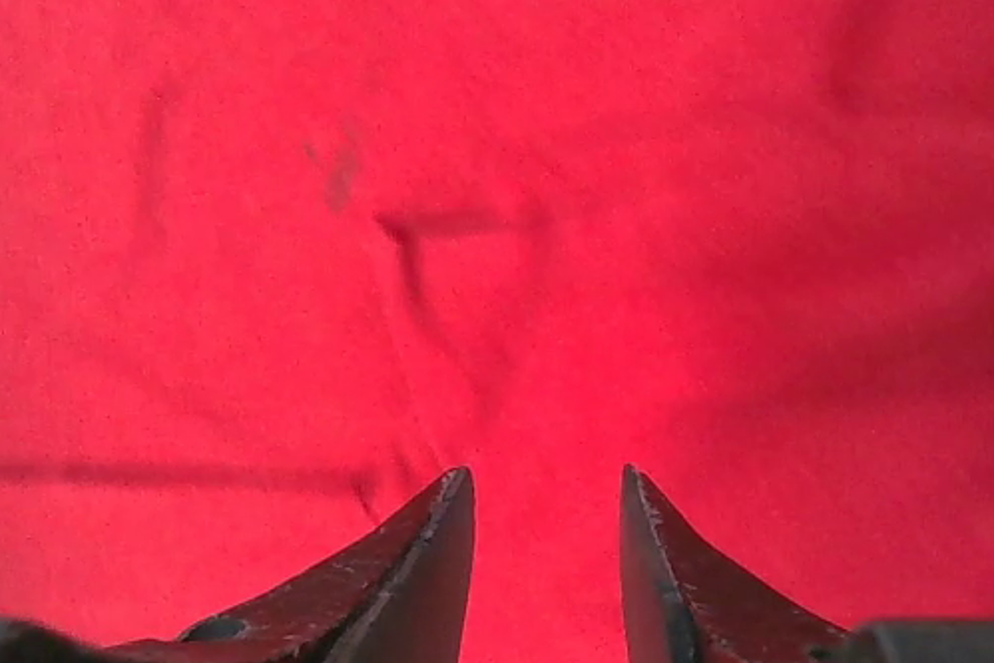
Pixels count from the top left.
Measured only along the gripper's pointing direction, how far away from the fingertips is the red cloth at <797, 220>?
9.3 centimeters
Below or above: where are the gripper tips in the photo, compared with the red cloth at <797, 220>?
below
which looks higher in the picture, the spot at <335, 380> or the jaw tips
the spot at <335, 380>
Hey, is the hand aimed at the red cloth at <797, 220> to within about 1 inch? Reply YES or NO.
NO
